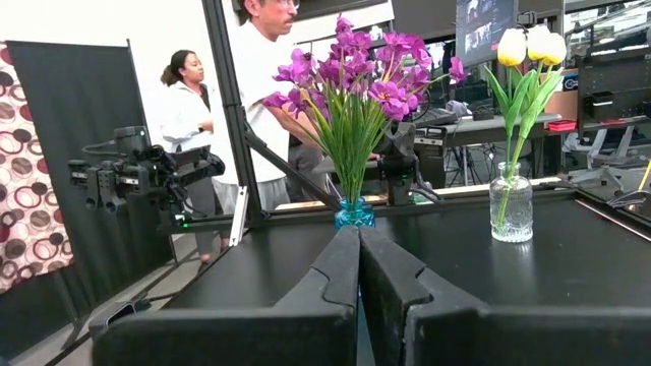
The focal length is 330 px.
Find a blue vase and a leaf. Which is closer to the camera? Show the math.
Blue vase: pixel (356, 215), depth ~ 44.0 cm
Leaf: pixel (495, 86), depth ~ 48.6 cm
Comparison: 44.0 < 48.6
Closer: blue vase
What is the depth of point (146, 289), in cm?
243.0
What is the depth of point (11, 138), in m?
1.819
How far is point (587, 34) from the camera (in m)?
3.267
